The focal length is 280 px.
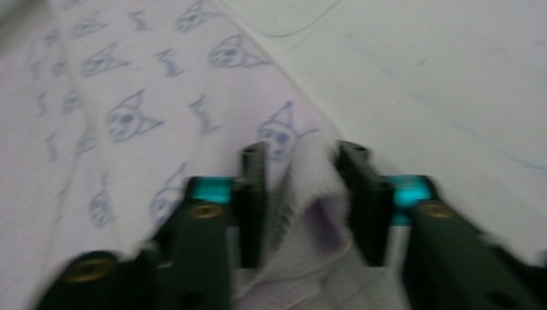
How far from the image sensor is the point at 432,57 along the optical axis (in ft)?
0.390

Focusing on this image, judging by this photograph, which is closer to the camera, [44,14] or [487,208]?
[487,208]

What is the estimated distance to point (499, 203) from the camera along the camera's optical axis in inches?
3.68

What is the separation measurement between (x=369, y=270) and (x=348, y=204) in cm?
2.0

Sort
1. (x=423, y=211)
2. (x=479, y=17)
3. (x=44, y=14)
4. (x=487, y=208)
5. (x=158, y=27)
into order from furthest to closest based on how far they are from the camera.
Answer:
1. (x=44, y=14)
2. (x=158, y=27)
3. (x=479, y=17)
4. (x=487, y=208)
5. (x=423, y=211)

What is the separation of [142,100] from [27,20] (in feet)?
0.799

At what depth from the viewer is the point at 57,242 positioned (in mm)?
161

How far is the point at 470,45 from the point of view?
0.115 metres

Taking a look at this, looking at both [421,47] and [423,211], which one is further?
[421,47]

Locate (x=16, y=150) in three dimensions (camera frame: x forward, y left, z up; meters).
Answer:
(0.215, 0.199, 0.003)

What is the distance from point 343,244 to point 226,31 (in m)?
0.143

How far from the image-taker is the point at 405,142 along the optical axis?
11.1 centimetres

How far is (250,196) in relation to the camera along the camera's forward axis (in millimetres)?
74

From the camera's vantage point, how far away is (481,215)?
94 millimetres

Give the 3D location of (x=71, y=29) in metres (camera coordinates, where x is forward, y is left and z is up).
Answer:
(0.243, 0.176, 0.110)

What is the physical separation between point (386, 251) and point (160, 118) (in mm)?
142

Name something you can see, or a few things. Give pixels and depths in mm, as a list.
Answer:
- towel (160, 97): 173 mm

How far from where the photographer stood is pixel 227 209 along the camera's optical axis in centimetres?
7.1
